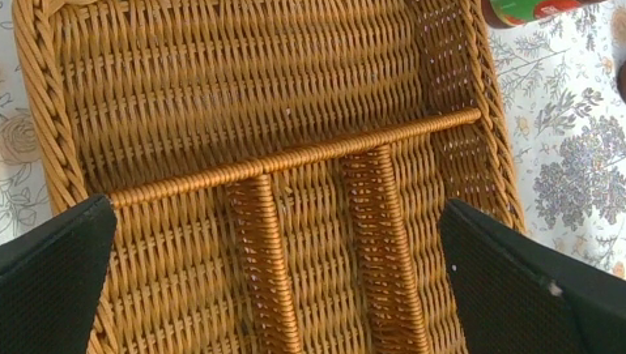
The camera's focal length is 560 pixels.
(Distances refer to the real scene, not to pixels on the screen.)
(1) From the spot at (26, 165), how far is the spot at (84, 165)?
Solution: Straight line: 1.2 inches.
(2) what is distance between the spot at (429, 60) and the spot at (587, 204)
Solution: Around 9.5 inches, point to point.
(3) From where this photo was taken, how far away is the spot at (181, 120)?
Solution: 13.1 inches, roughly.
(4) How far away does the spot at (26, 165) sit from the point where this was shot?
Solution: It's about 11.6 inches away.
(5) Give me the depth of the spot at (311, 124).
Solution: The spot at (311, 124) sits about 14.9 inches away.
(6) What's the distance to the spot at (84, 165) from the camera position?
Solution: 12.0 inches.
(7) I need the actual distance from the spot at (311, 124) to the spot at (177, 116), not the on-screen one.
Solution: 3.7 inches or so.
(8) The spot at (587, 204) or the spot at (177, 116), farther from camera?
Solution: The spot at (587, 204) is the more distant one.
